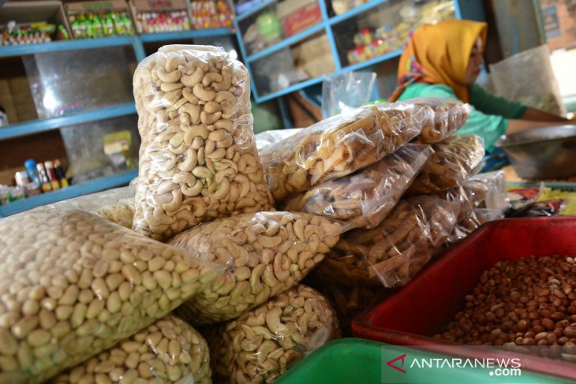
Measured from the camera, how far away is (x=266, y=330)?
26.0 inches

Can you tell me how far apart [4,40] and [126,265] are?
134 inches

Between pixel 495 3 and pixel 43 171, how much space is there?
340cm

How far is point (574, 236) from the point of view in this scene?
96 cm

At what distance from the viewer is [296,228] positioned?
73cm

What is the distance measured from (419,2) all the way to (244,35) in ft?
5.80

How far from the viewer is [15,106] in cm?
337

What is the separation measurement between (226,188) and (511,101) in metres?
2.57

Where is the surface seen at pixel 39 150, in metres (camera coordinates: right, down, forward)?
(-1.98, -0.33, 3.47)

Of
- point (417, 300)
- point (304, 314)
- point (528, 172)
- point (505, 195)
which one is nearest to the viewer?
point (304, 314)

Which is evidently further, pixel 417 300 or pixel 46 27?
pixel 46 27

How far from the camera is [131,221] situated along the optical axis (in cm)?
90

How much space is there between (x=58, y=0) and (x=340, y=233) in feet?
12.0

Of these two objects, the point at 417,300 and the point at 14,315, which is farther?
the point at 417,300

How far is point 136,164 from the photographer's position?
3.72 m

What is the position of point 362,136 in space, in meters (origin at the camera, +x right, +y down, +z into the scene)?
(0.14, -0.10, 0.81)

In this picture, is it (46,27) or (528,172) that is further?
(46,27)

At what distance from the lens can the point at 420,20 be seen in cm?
308

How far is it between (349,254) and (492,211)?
57cm

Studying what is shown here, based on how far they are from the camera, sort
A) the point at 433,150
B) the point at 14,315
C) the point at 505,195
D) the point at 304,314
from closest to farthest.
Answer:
the point at 14,315 < the point at 304,314 < the point at 433,150 < the point at 505,195

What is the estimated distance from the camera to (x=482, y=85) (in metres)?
3.03

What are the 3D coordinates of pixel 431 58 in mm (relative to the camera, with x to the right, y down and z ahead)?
(805, -750, 2455)

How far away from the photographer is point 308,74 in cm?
402
